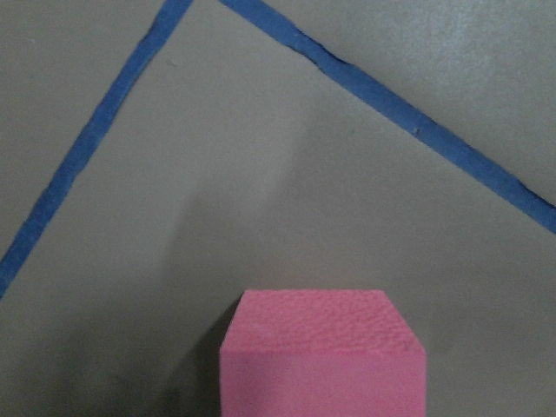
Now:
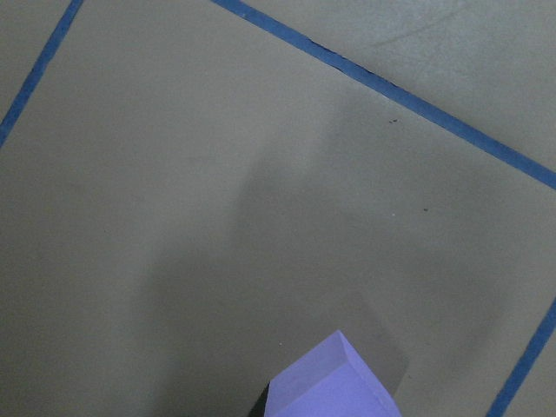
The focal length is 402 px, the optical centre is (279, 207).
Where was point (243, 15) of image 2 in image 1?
[419, 131]
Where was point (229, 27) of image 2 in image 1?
[392, 149]
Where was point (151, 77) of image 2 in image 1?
[251, 221]
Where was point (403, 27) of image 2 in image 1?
out of view
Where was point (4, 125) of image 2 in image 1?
[2, 273]
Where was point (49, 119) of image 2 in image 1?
[76, 271]
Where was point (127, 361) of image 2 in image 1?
out of view
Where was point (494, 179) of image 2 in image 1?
out of view
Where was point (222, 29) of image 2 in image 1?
[380, 153]
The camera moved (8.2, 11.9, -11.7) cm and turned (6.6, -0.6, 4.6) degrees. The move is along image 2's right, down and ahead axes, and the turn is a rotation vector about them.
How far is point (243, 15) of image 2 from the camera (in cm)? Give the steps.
Match in image 1: (419, 131)
Lens distortion: small
Without the rotation = (419, 131) rotated by (-6.6, 0.6, -4.6) degrees = (417, 167)
Shift in x = 417 - 243 = 174 px
Pixels from centre = 417 - 279 = 138 px
Depth = (focal length · move right - pixels from centre · move ahead) / shift = (402 · 8.2 - 138 · (-11.7)) / 174 = (3296.4 - (-1614.6)) / 174 = 4911 / 174 = 28.2 cm
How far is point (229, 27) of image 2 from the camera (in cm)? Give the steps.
Match in image 1: (392, 149)
Lens distortion: small
Without the rotation = (392, 149) rotated by (-6.6, 0.6, -4.6) degrees = (392, 187)
Shift in x = 392 - 229 = 163 px
Pixels from centre = 392 - 279 = 113 px
Depth = (focal length · move right - pixels from centre · move ahead) / shift = (402 · 8.2 - 113 · (-11.7)) / 163 = (3296.4 - (-1322.1)) / 163 = 4618.5 / 163 = 28.3 cm
